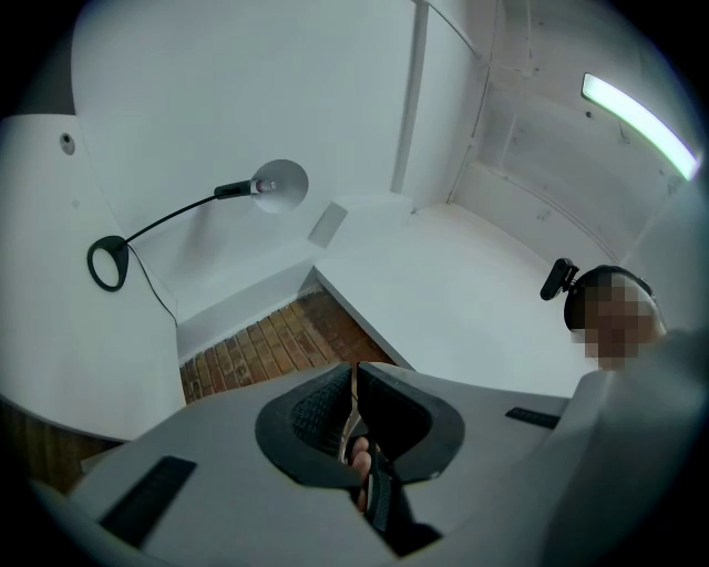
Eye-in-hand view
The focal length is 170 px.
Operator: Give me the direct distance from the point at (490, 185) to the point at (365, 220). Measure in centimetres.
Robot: Around 135.4 cm.
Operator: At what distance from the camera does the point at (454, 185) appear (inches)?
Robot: Around 52.3 in.
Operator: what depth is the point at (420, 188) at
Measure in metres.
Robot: Around 1.066 m.
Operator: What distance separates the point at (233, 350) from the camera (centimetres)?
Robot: Around 57.5 cm.
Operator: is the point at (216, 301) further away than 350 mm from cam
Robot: Yes.
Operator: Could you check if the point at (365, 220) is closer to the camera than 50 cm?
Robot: No.
